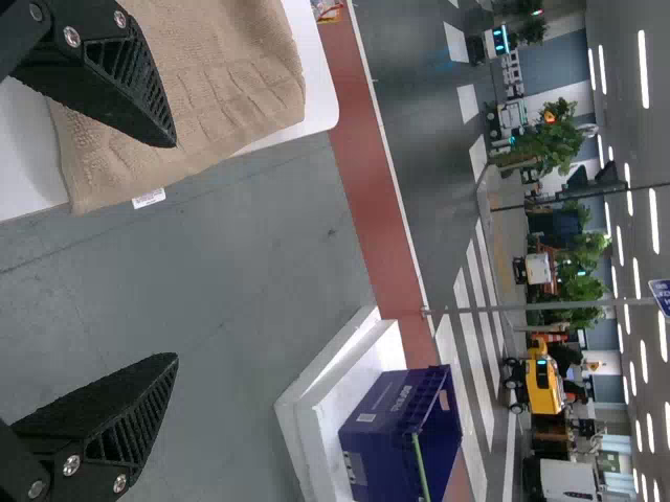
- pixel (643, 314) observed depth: 9.01 m
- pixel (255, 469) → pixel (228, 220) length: 0.89 m
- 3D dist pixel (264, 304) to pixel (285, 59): 1.31 m
